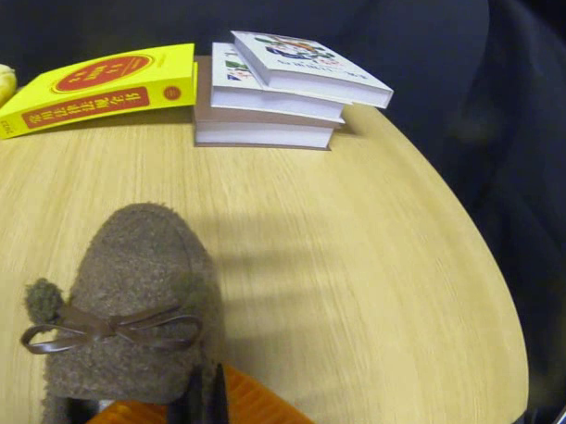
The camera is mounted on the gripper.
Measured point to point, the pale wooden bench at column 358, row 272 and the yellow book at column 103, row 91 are 334 mm apart.
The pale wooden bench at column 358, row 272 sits 244 mm from the camera.
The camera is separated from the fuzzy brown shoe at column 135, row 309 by 108 mm.
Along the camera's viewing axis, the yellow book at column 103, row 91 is 273 mm out.
